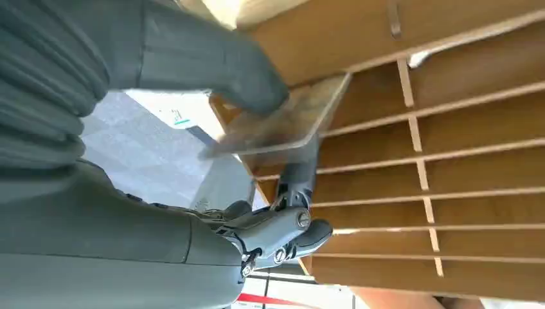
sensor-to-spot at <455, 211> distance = 6.5 in
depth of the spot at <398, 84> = 5.9 in
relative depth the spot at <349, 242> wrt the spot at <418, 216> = 1.4 in
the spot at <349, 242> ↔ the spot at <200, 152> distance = 72.7 in
